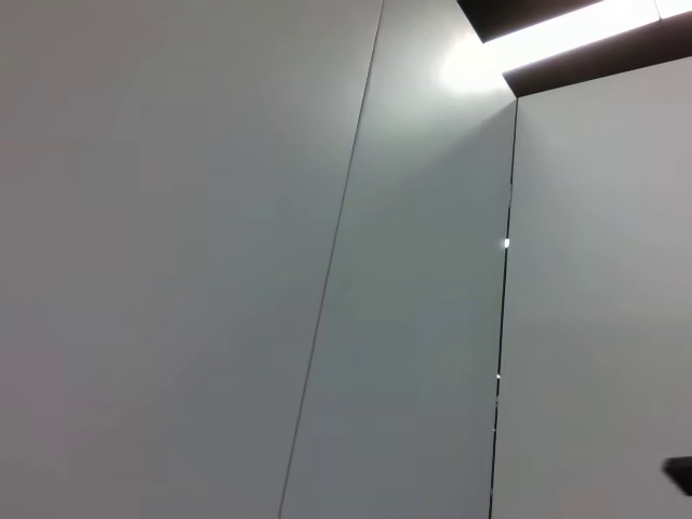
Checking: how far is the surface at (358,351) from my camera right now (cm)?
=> 64.0 centimeters, roughly.
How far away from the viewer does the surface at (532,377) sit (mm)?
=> It's about 898 millimeters away.
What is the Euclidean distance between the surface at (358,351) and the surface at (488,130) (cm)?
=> Straight line: 51.4 centimeters.
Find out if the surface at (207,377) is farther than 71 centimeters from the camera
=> No
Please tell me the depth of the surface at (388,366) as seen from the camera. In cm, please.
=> Approximately 68.5 centimeters.
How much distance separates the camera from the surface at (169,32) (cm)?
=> Somewhere near 48.9 centimeters.
